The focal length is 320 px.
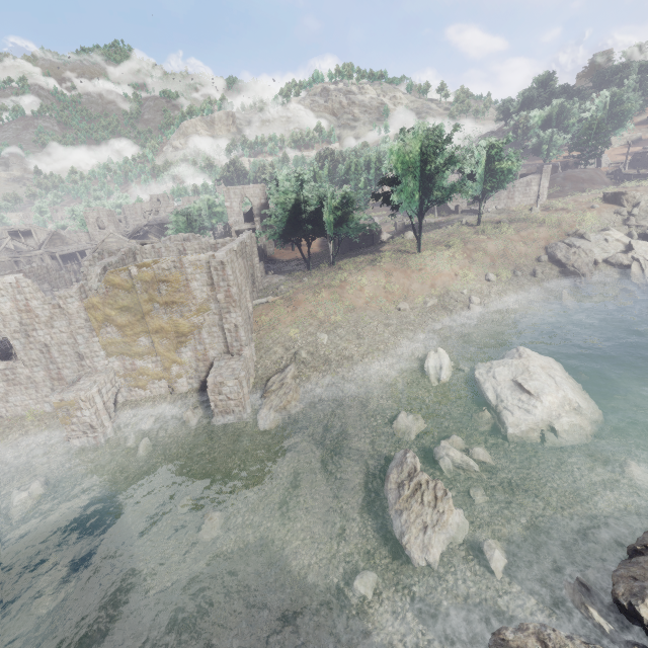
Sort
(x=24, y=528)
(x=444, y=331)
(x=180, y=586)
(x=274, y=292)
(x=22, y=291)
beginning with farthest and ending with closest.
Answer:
(x=274, y=292)
(x=444, y=331)
(x=22, y=291)
(x=24, y=528)
(x=180, y=586)

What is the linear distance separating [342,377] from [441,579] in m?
12.9

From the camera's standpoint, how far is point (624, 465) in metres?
14.6

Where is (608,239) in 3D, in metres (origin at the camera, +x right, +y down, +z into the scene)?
(29.67, -8.83, 33.84)

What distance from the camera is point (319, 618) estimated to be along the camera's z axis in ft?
36.6

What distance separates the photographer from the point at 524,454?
1611 cm

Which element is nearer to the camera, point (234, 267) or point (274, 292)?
point (234, 267)

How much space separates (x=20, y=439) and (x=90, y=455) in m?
5.90

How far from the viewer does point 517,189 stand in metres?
46.1

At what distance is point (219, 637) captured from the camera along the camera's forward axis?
11250 millimetres

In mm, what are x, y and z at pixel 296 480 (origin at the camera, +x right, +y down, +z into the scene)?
(-1422, 7989, 16547)

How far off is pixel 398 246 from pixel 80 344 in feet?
107

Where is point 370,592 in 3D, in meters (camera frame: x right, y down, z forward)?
(1.63, 9.53, 11.49)

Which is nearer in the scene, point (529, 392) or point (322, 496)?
point (322, 496)

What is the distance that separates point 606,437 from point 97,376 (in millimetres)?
29884

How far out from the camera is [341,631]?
10664 mm

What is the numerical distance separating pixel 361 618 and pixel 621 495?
1185cm

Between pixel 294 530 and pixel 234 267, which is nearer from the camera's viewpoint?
pixel 294 530

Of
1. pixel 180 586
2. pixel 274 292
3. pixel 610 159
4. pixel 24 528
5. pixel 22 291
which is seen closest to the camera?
pixel 180 586

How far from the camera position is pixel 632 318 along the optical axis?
27141mm

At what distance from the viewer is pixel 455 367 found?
75.5 ft

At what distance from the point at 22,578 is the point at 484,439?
2265 centimetres

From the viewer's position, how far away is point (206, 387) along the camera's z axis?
936 inches
